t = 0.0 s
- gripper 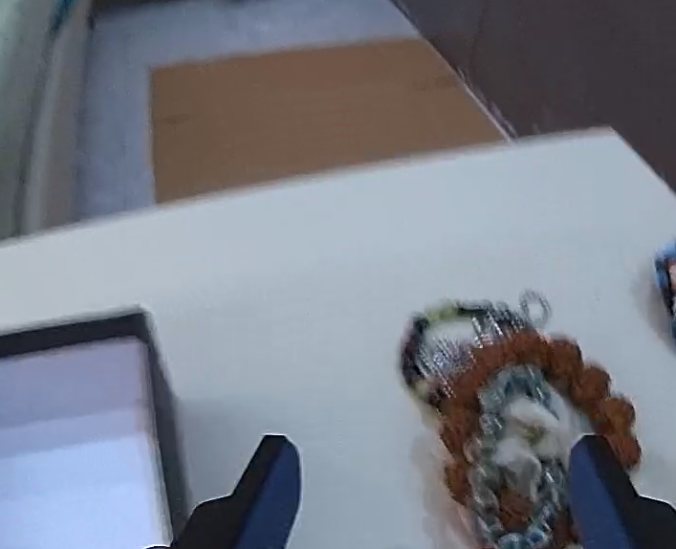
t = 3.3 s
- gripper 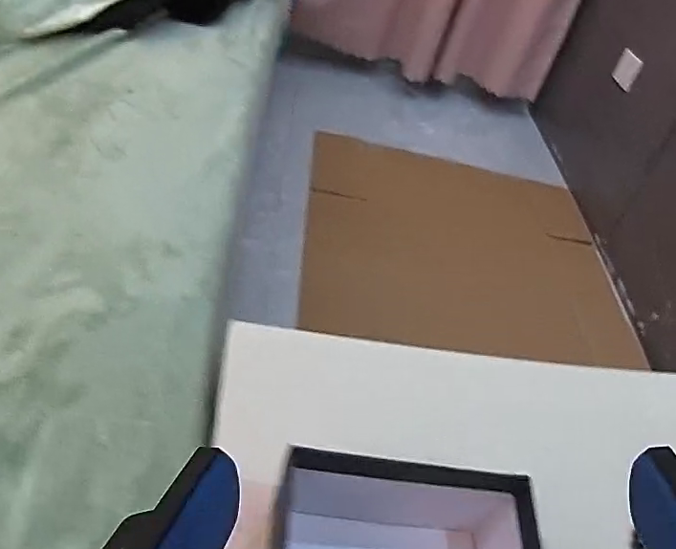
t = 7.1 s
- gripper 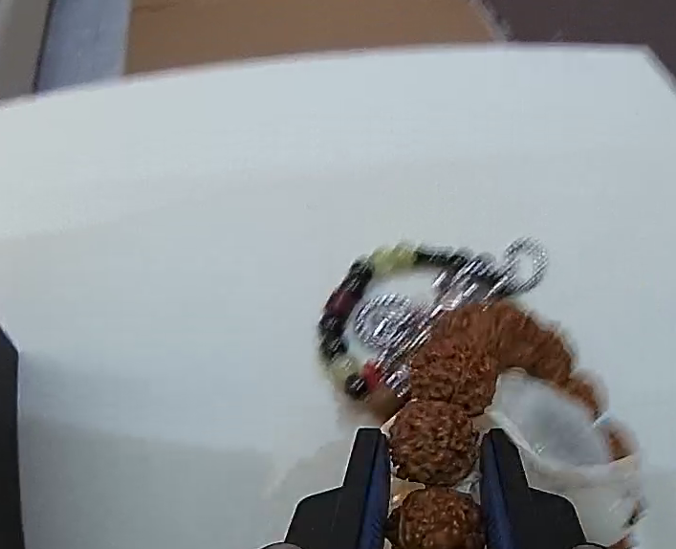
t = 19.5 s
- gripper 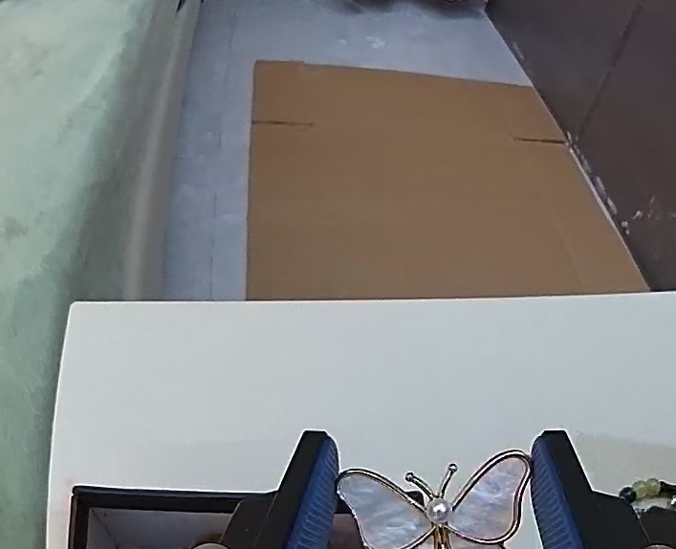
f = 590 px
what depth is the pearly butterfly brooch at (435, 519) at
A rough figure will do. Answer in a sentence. The pearly butterfly brooch at (435, 519) has a depth from the camera of 0.12 m.
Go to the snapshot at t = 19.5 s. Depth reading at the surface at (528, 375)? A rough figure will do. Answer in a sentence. Looking through the camera, the surface at (528, 375) is about 0.27 m away.
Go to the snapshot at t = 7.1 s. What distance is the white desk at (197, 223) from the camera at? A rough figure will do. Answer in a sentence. The camera is separated from the white desk at (197, 223) by 0.19 m.
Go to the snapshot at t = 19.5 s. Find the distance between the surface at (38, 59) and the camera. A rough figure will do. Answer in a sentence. The range from the camera to the surface at (38, 59) is 0.40 m.
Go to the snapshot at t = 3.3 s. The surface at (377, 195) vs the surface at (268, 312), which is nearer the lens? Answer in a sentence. Between the surface at (377, 195) and the surface at (268, 312), the lens is nearest to the surface at (268, 312).
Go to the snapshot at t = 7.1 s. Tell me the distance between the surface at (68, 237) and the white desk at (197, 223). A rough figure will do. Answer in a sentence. The 3D distance between the surface at (68, 237) and the white desk at (197, 223) comes to 0.05 m.
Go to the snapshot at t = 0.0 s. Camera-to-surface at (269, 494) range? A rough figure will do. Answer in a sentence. Looking through the camera, the surface at (269, 494) is about 0.10 m away.
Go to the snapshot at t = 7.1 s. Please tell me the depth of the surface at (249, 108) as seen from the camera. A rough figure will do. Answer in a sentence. Along the camera's viewing axis, the surface at (249, 108) is 0.22 m out.
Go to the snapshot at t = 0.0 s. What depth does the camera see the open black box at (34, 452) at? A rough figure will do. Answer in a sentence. The camera is separated from the open black box at (34, 452) by 0.21 m.
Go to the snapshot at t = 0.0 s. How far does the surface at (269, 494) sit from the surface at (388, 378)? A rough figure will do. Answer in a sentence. The surface at (388, 378) and the surface at (269, 494) sit about 0.15 m from each other.
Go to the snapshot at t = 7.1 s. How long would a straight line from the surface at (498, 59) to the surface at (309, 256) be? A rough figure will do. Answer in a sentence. Measured point to point, the surface at (498, 59) and the surface at (309, 256) are 0.15 m apart.
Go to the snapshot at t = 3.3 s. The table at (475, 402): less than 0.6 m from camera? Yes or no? yes
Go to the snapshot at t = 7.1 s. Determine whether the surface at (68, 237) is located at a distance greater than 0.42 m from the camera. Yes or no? no
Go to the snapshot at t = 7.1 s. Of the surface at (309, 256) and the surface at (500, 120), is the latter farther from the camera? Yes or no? yes
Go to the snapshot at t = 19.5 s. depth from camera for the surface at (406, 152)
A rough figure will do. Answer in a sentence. The camera sees the surface at (406, 152) at a depth of 1.10 m.
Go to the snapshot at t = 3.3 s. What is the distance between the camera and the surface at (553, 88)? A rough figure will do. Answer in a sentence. The z-distance from the camera to the surface at (553, 88) is 1.62 m.
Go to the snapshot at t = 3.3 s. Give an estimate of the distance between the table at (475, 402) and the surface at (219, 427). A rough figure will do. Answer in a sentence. The direct distance between the table at (475, 402) and the surface at (219, 427) works out to 0.15 m.
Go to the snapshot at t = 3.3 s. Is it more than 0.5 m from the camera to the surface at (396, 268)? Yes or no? yes
